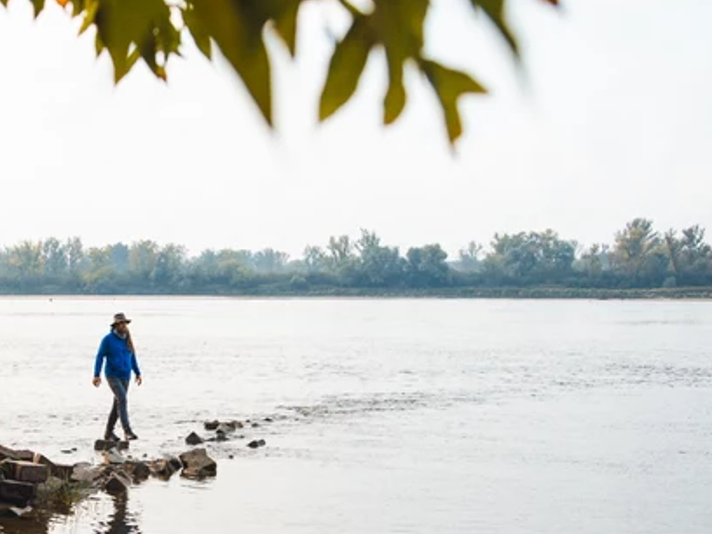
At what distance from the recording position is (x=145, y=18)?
876mm

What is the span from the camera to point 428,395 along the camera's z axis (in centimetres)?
4801

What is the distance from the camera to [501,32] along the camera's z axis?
1069 mm

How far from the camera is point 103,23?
5.87 feet

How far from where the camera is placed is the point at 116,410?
2920 centimetres

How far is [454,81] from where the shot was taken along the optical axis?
4.10 ft

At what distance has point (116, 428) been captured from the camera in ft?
104

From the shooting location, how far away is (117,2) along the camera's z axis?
885mm
